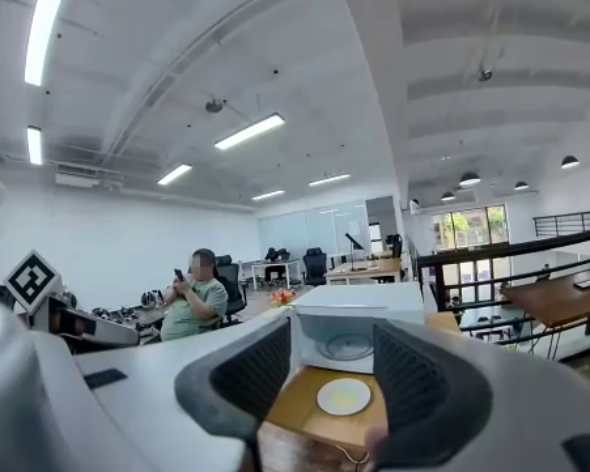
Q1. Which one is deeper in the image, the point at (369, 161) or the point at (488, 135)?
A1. The point at (369, 161)

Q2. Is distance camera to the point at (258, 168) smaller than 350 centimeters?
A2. No

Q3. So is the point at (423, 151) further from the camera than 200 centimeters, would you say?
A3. Yes

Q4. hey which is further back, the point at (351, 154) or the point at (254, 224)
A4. The point at (254, 224)

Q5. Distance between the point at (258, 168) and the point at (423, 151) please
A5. 431 centimeters

